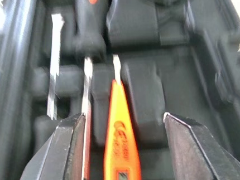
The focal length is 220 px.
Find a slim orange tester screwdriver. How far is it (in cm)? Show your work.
Pixel: (119, 165)
Edge pixels: (105, 147), (136, 146)
Size in the image = √((136 − 105)² + (147 − 146)²) = 31 px
Real size ≈ 1.7 cm
Depth = focal length × real size / size in the image = 220 × 1.7 / 31 = 12.1 cm
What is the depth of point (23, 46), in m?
0.146
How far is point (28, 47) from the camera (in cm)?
14.9
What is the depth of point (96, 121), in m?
0.126
